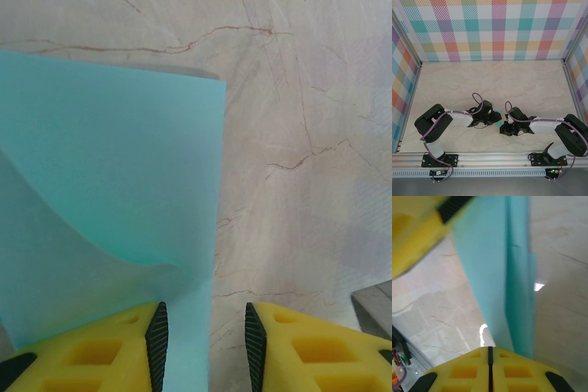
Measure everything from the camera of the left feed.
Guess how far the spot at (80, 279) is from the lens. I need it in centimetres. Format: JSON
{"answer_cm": 7.5}
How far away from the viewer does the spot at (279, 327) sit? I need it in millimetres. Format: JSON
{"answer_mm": 71}
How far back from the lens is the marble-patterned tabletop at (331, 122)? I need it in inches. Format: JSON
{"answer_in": 5.8}
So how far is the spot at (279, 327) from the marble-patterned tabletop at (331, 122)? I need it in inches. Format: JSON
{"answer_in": 4.2}
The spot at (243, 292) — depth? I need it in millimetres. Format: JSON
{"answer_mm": 125}
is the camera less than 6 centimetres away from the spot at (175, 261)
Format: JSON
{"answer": false}
